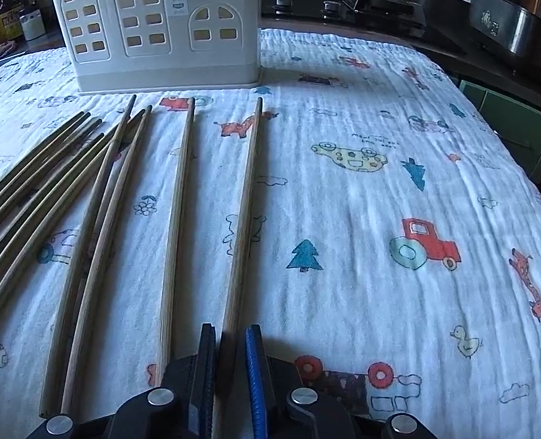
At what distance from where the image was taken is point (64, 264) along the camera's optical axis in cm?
14.2

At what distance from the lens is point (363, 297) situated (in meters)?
0.14

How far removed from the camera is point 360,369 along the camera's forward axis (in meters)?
0.12

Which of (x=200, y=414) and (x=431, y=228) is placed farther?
(x=431, y=228)

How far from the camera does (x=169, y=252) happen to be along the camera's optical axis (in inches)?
5.73

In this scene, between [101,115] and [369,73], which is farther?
[369,73]

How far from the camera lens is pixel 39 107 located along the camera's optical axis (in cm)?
27.3

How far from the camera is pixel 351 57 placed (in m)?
0.38

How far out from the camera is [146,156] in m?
0.20

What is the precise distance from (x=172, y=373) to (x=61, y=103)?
316mm

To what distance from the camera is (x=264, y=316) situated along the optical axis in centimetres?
13.3

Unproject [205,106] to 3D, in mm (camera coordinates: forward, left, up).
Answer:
(255, 51, 94)

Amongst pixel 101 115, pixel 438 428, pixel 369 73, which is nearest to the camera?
pixel 438 428

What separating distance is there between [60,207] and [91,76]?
0.606 ft

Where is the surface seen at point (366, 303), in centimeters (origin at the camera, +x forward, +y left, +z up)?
(14.0, -4.4, -3.7)

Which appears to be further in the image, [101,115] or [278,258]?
[101,115]

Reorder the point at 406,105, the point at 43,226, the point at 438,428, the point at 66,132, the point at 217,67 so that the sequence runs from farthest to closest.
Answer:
the point at 406,105 > the point at 217,67 > the point at 66,132 > the point at 43,226 > the point at 438,428

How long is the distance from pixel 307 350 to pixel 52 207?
15.9 cm

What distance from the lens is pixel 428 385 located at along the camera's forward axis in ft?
0.37

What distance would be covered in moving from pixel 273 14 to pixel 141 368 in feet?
2.38

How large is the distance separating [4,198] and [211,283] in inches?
6.54

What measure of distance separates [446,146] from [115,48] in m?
0.30

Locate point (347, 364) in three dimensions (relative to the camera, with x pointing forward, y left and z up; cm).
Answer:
(12.0, -3.2, -5.7)
